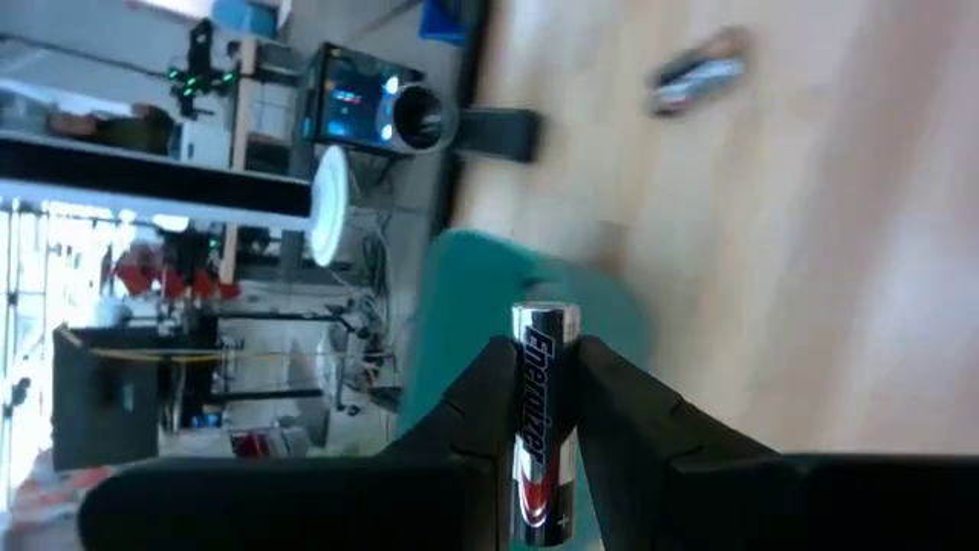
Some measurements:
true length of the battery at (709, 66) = 2.3 inches
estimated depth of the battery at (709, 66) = 10.1 inches
